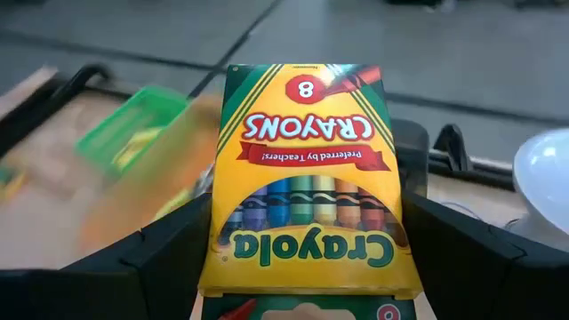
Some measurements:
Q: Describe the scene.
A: A yellow and green box of Crayola crayons appears upside down in the center, between the dark fingers of a gripper. Behind it is a blurry, light-colored surface with a green item on the left and part of a white rounded object on the right. A gray floor or wall with dark lines fills the top of the view.
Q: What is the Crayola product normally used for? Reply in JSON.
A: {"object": "crayons", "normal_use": "drawing and coloring"}
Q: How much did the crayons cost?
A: I can't tell the price of the crayons from this photo.
